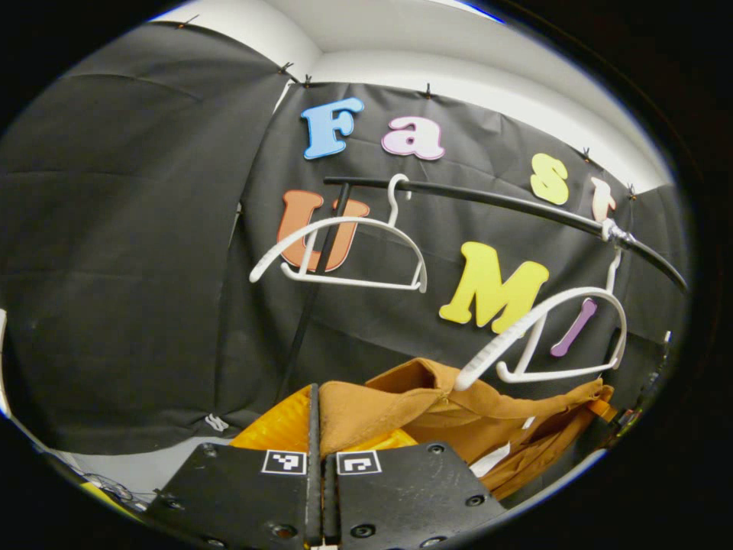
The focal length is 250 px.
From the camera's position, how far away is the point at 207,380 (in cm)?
76.5

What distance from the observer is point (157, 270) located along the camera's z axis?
547 mm

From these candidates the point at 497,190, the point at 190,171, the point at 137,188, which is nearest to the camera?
the point at 137,188

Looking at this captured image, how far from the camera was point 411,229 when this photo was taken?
30.96 inches

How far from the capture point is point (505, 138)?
70.2cm

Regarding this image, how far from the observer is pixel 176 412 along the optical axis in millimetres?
644

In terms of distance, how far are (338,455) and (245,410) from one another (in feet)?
3.804

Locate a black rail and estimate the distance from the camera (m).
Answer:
(509,202), 0.245 m

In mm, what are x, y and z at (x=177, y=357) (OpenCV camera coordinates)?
(-671, 349, 642)

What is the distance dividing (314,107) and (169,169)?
26.41 inches

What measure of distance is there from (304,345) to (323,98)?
1192 mm

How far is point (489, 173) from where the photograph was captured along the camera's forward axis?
2.390 feet

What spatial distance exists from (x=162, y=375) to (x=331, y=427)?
0.944 m

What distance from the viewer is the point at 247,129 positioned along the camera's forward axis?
0.691m

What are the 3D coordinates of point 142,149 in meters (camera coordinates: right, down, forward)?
(-0.623, -0.435, 0.386)

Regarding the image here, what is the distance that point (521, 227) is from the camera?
0.722 metres

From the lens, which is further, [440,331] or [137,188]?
[440,331]

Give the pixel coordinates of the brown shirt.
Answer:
(448, 412)

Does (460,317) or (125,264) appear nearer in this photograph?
(125,264)
